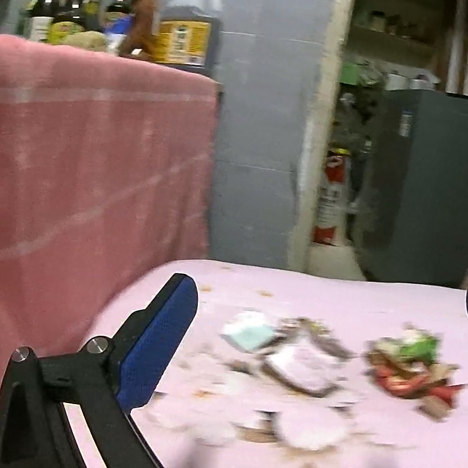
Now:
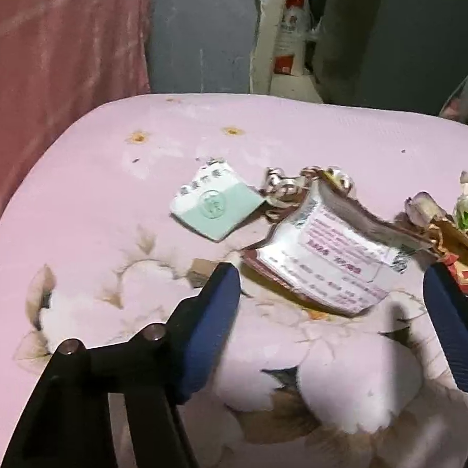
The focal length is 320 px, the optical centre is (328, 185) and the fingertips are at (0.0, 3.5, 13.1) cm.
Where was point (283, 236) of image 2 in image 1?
[280, 351]
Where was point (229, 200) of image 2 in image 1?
[257, 332]
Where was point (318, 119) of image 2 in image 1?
[324, 289]
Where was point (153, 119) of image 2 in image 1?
[213, 279]
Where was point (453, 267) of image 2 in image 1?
[387, 378]
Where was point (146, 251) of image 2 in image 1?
[206, 349]
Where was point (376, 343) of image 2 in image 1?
[326, 410]
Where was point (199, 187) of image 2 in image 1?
[238, 322]
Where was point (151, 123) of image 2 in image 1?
[212, 281]
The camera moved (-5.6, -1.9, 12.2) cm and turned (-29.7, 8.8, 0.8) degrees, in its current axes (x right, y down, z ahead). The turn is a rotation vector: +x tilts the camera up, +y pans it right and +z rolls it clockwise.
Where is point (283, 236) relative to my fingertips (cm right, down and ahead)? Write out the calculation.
In image 1: (280, 351)
Lens distortion: too large to triangulate
Depth by eye ≈ 13.8 cm
Right of the camera = (x - centre x) × depth / focal length = (283 - 328) × 13.8 / 320 = -1.9 cm
Down from the camera = (y - centre y) × depth / focal length = (236 - 185) × 13.8 / 320 = 2.2 cm
Offset = (right, down, depth) - fingertips = (-1.9, 2.2, 13.8) - (0.0, 3.5, 13.1) = (-1.9, -1.3, 0.7) cm
If I closed now, would that point be between the fingertips? maybe
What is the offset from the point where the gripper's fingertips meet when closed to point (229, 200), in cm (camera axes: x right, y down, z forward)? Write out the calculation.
In image 1: (257, 332)
Lens distortion: too large to triangulate
Depth by eye ≈ 16.1 cm
Right of the camera ≈ -5.2 cm
Down from the camera ≈ 0.8 cm
Offset = (right, down, depth) - fingertips = (-5.2, 0.8, 16.1) - (0.0, 3.5, 13.1) = (-5.2, -2.7, 3.0) cm
If I closed now, would that point be between the fingertips? no
